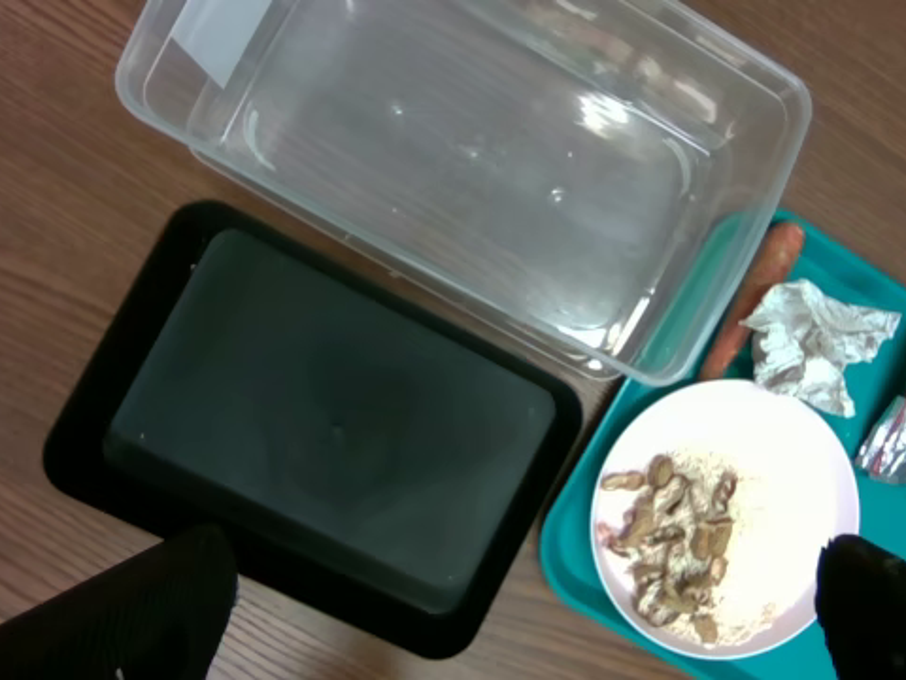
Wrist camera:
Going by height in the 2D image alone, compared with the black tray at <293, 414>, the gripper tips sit lower.
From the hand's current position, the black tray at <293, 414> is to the left.
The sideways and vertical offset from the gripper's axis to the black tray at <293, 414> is 0.148 meters to the left and 0.140 meters down.
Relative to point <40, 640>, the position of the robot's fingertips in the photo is higher.
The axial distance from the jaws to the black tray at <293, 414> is 0.257 meters.
